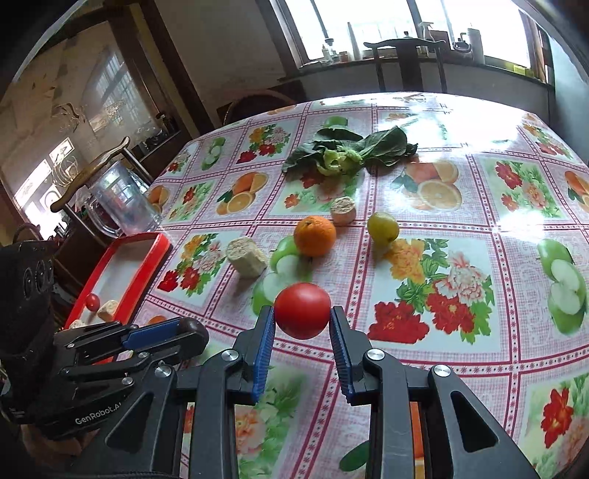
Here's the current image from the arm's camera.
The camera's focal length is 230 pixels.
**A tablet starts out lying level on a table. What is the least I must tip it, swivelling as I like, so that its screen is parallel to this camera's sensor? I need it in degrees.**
48

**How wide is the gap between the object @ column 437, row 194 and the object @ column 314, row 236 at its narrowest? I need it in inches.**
3.9

